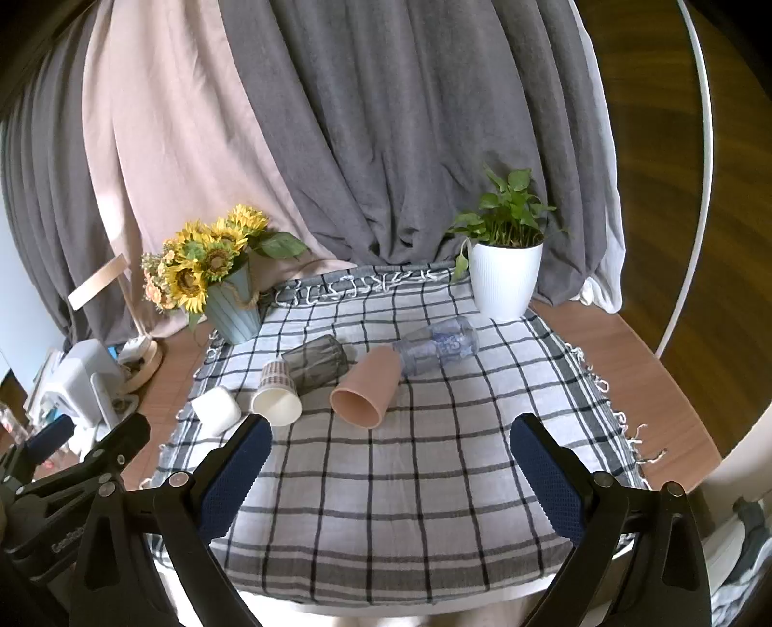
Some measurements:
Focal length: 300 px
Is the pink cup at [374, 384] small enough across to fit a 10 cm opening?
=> Yes.
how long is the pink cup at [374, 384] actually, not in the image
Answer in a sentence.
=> I'd put the pink cup at [374, 384] at 11.8 cm.
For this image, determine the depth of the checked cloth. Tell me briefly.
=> About 28.9 cm.
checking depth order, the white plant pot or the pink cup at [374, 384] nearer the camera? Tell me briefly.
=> The pink cup.
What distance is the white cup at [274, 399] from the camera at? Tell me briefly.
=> About 38.3 cm.
